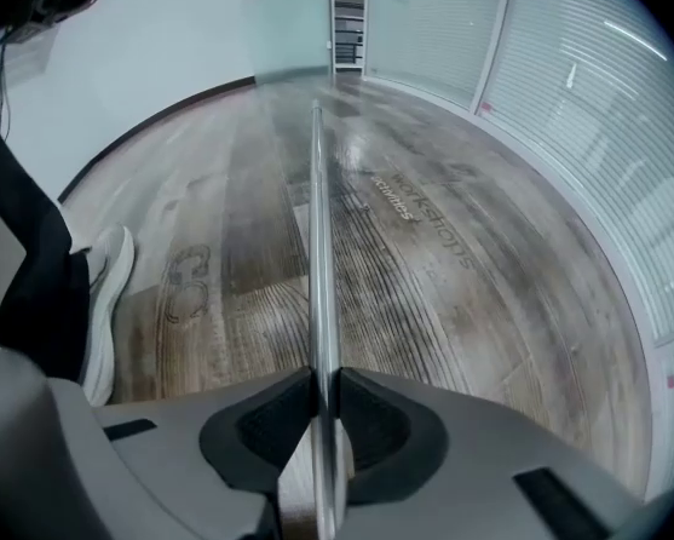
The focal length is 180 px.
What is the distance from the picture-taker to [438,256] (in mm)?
191

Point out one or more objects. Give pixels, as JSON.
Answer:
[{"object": "broom", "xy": [317, 231]}]

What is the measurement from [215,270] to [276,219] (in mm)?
96

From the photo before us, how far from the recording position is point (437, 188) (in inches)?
10.07

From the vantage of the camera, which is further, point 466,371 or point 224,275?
point 224,275

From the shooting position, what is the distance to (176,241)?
8.22 inches

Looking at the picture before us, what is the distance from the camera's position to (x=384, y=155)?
1.002 ft

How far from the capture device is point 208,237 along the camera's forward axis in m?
0.209

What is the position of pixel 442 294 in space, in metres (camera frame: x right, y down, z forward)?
(0.104, 0.024, 0.167)

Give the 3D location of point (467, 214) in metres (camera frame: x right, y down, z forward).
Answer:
(0.186, -0.079, 0.227)

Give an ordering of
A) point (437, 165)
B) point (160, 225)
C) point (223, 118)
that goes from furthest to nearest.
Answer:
1. point (223, 118)
2. point (437, 165)
3. point (160, 225)

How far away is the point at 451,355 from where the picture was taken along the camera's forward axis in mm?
139

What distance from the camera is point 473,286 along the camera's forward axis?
6.77 inches

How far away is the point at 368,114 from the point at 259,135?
1.058 ft

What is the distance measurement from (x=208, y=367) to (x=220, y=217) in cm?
19.8

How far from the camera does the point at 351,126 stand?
1.285 ft

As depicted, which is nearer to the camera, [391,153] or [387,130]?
[391,153]

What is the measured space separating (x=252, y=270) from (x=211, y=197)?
0.607 ft
